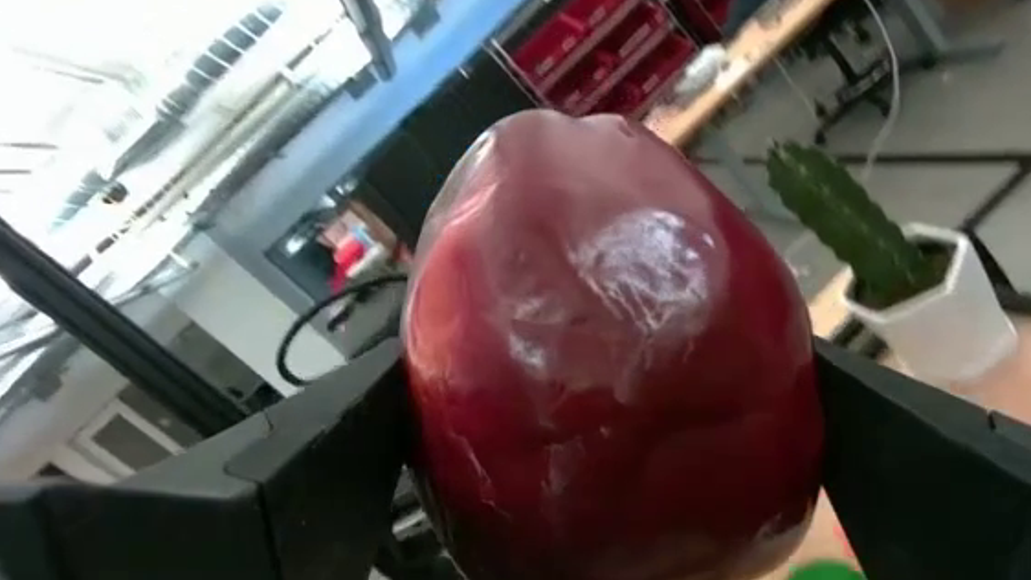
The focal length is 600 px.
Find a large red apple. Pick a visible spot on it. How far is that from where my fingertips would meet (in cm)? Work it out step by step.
Where the fingertips would meet: at (599, 360), depth: about 10.9 cm
Large red apple: at (613, 366), depth: about 7.4 cm
Ahead = object depth - fingertip depth = 7.4 - 10.9 = -3.5 cm
Right of the fingertips: about -0.2 cm
Down from the fingertips: about -0.5 cm
Straight-line distance = sqrt(ahead^2 + right^2 + down^2) = sqrt((-3.5)^2 + (-0.2)^2 + (-0.5)^2) = 3.5 cm
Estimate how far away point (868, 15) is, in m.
3.06
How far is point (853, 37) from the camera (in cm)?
327.9
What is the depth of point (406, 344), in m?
0.09
